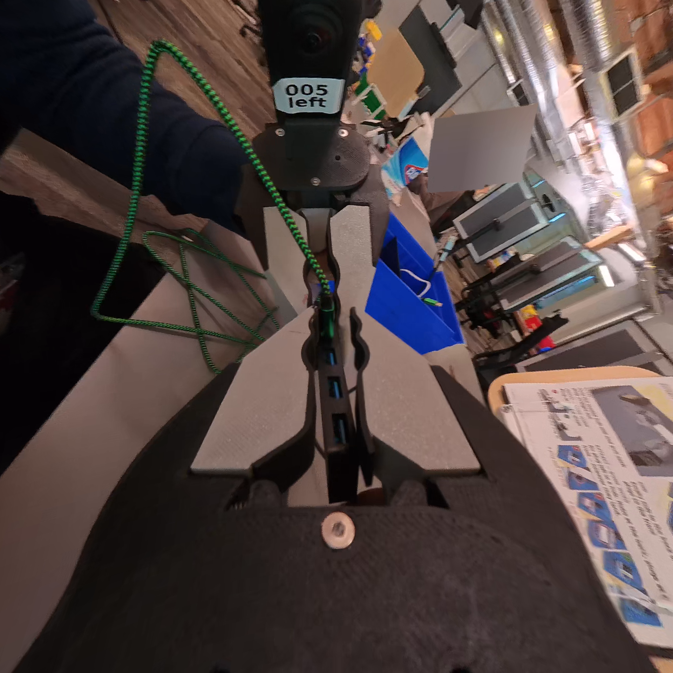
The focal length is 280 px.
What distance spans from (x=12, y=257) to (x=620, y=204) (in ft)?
23.642

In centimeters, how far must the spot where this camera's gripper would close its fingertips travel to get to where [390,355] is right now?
6.1

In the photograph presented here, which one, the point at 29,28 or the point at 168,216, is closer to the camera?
the point at 29,28

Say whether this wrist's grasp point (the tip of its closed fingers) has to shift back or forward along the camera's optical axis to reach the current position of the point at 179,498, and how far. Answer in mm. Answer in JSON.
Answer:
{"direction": "back", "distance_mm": 95}

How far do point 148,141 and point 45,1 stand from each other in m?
0.101

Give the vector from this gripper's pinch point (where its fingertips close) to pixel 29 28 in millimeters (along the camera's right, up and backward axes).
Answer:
(-234, 221, -63)

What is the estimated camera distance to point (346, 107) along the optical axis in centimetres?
132.8

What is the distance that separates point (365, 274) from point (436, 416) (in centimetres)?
10.9

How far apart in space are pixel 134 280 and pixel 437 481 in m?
0.467

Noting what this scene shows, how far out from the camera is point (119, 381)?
7.73 inches

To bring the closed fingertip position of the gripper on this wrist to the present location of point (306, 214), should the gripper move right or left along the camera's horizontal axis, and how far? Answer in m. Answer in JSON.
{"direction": "left", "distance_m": 0.020}

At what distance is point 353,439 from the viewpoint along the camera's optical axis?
100 millimetres

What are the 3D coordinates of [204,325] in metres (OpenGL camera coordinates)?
(-0.123, 0.010, -0.263)

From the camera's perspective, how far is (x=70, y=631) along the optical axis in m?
0.042

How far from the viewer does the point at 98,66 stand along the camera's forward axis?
0.243 metres

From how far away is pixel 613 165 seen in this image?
414.3cm

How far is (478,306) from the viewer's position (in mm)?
2884

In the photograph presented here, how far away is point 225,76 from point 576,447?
3203mm

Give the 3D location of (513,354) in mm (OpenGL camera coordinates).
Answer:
(1218, -126, -1941)

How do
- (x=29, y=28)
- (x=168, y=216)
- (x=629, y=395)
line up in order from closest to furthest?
1. (x=29, y=28)
2. (x=629, y=395)
3. (x=168, y=216)

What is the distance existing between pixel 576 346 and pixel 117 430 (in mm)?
1072

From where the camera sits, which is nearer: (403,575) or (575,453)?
(403,575)

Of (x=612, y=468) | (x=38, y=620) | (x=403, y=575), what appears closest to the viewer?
(x=403, y=575)

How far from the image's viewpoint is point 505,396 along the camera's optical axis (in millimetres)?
449

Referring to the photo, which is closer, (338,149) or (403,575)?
(403,575)

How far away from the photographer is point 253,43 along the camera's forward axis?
3218 millimetres

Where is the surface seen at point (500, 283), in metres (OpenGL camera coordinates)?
(0.661, 0.214, -1.137)
